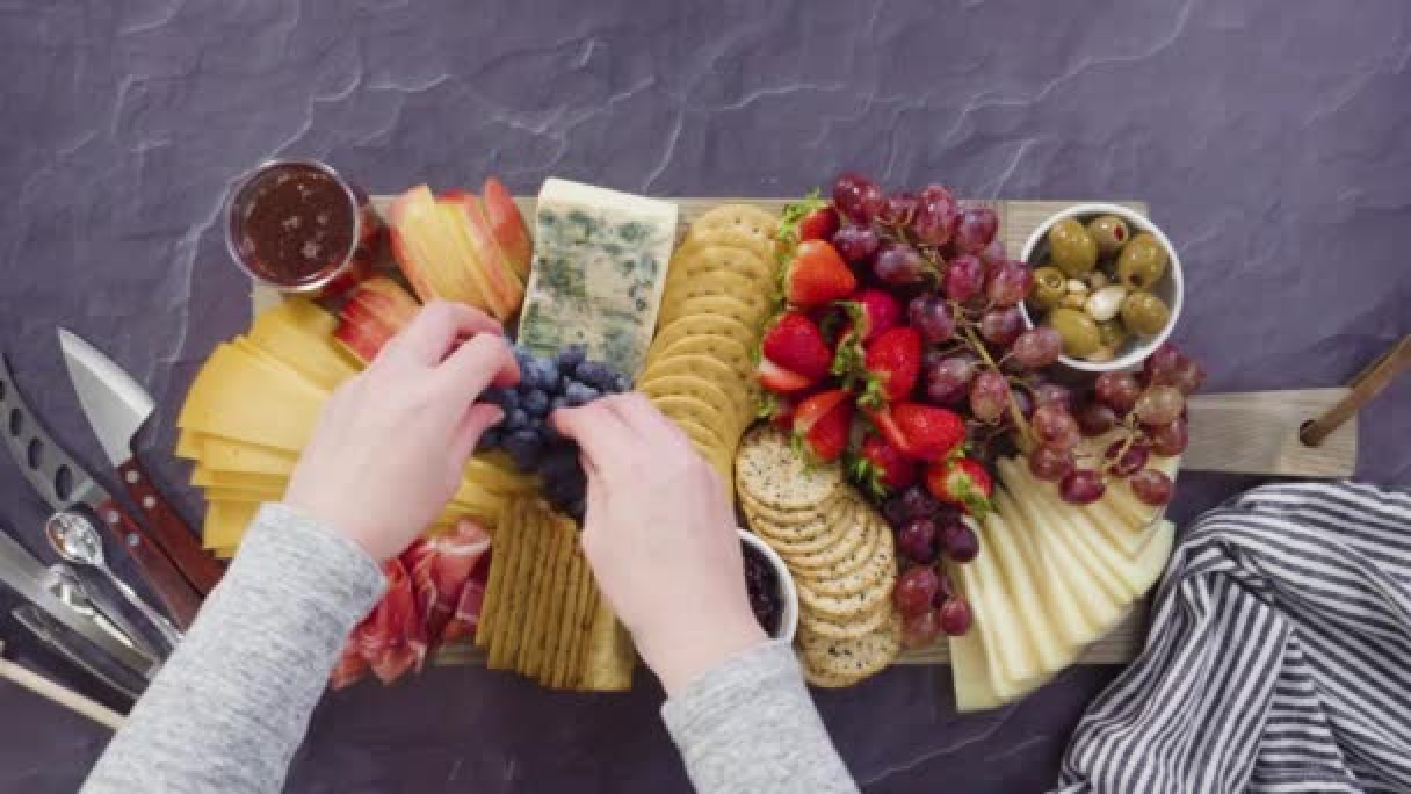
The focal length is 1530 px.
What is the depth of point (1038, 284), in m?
0.779
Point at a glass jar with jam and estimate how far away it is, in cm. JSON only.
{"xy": [302, 228], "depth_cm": 79.4}
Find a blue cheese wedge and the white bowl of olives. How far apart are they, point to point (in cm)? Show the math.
Blue cheese wedge: pixel (597, 272), depth ~ 80.6 cm
White bowl of olives: pixel (1103, 286), depth ~ 78.5 cm
Gap across the image ~ 26.1 cm
Depth gap = 80.6 - 78.5 = 2.1 cm
Distance = sqrt(gap across the image**2 + depth gap**2) = sqrt(26.1**2 + 2.1**2) = 26.2 cm
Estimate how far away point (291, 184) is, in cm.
79.3
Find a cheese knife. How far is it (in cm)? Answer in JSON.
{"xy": [117, 435], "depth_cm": 85.4}
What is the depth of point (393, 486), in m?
0.606
